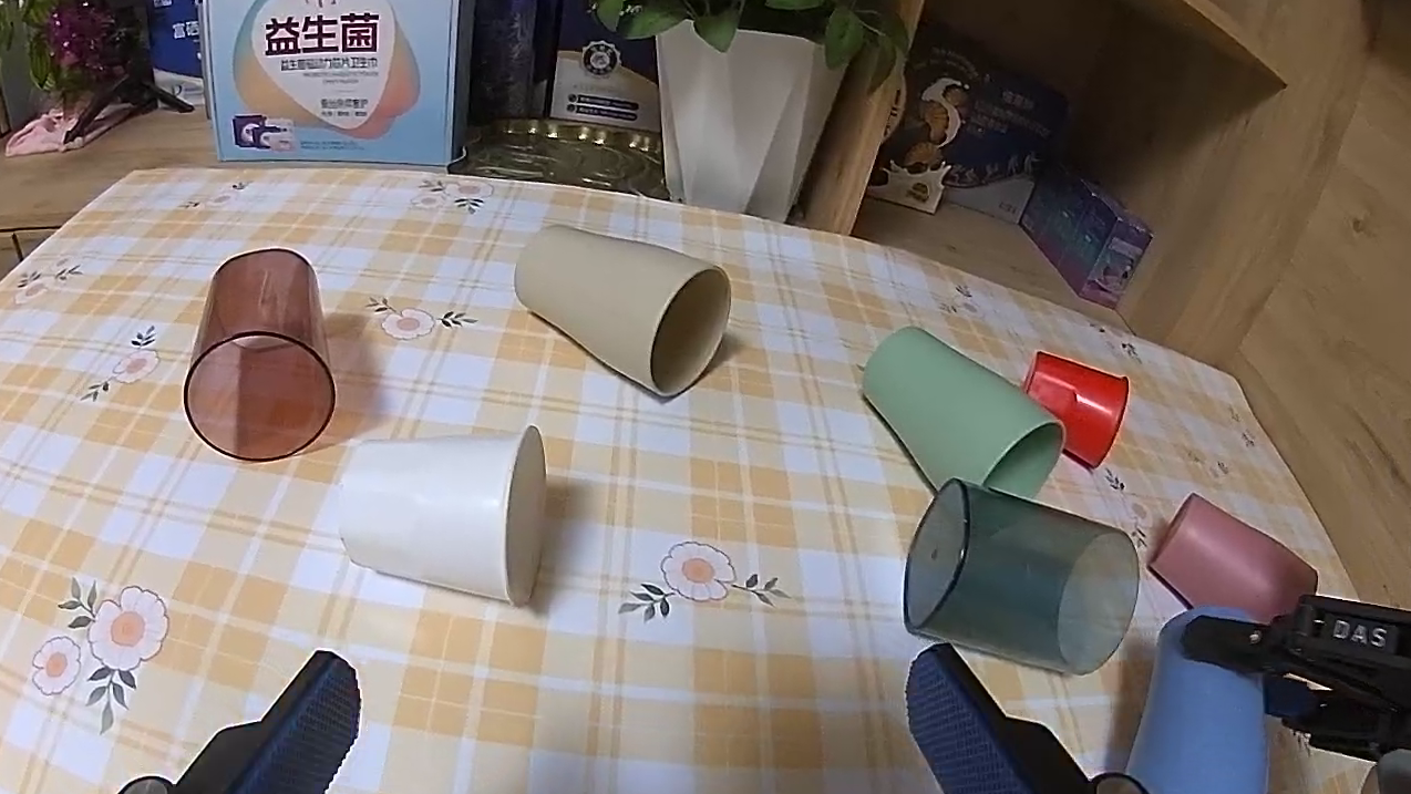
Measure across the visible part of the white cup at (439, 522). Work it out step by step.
True span ≈ 5.2 cm
Edge pixels: (434, 585), (446, 438)
Apparent span = √((446 - 434)² + (585 - 438)²) = 147 px
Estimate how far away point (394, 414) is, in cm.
31.9
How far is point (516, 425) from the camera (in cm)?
32.5
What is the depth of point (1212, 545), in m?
0.278
